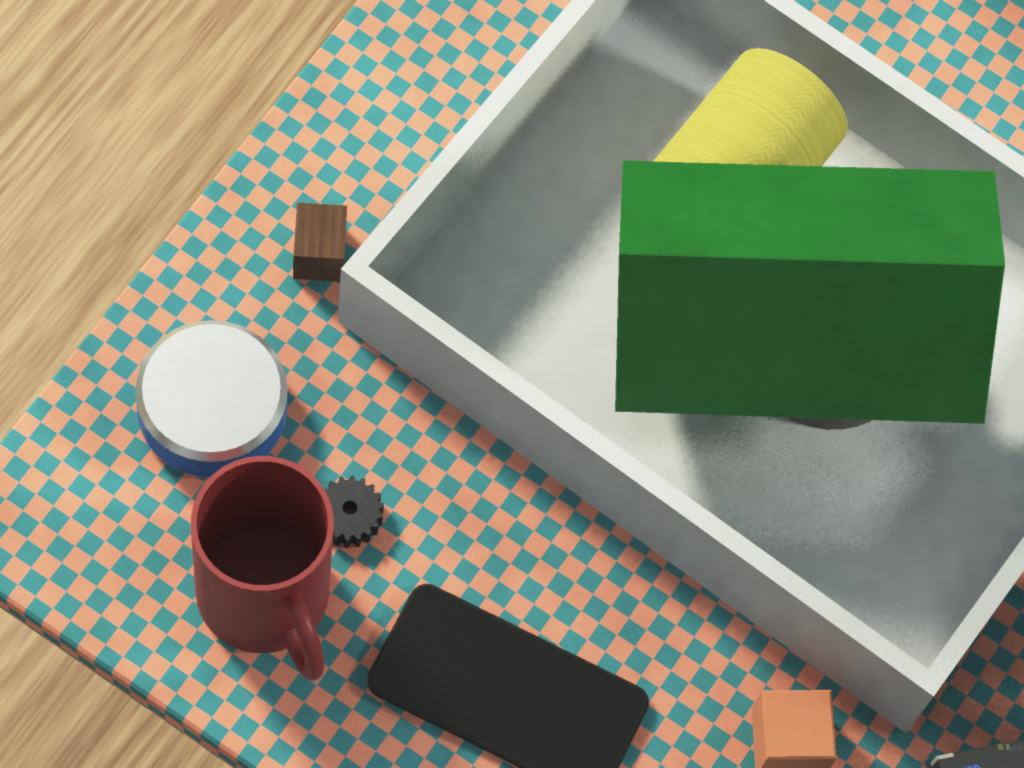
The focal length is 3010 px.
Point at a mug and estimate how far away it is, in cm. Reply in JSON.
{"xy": [264, 545], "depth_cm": 168.3}
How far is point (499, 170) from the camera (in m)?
1.782
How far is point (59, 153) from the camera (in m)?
2.498
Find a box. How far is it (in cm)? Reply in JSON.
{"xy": [807, 291], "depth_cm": 158.7}
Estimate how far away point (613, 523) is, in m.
1.708
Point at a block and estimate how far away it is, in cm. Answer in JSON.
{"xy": [319, 241], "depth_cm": 172.4}
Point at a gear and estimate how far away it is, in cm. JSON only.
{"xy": [362, 507], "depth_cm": 168.5}
